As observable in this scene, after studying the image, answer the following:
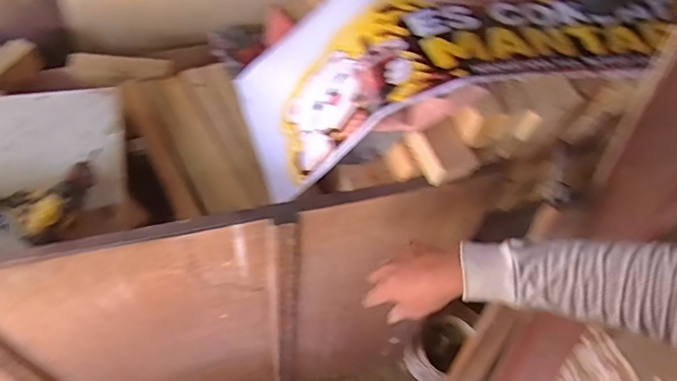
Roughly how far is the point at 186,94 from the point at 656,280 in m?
0.812

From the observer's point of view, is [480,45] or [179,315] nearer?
[480,45]

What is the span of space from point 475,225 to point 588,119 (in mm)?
237

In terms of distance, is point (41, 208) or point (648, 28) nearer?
point (41, 208)

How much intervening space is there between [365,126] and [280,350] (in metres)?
0.609

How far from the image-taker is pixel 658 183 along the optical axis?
4.520 ft

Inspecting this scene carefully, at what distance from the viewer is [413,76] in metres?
0.656

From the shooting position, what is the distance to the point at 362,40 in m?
0.721

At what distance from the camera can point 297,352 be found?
1.125m

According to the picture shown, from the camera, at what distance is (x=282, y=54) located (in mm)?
893

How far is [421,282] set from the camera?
56.0cm

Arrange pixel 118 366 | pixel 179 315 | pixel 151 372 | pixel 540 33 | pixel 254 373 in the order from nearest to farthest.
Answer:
pixel 540 33 → pixel 179 315 → pixel 118 366 → pixel 151 372 → pixel 254 373

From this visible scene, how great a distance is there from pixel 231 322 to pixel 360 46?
555 mm

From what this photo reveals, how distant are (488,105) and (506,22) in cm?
16.3

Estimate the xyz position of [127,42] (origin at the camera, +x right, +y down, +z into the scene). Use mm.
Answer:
(-509, -354, 1141)

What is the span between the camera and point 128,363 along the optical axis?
90.2 cm

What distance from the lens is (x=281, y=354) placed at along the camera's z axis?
3.585ft

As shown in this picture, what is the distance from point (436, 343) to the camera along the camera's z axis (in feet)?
5.037

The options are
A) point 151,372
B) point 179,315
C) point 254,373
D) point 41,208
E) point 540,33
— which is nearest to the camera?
point 41,208

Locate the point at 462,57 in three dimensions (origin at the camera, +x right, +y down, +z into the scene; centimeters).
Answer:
(16.1, -17.4, 66.5)

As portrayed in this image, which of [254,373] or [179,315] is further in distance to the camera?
[254,373]

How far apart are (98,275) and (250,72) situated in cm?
46.6

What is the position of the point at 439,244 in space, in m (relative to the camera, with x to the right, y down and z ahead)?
(0.170, 0.095, 0.847)
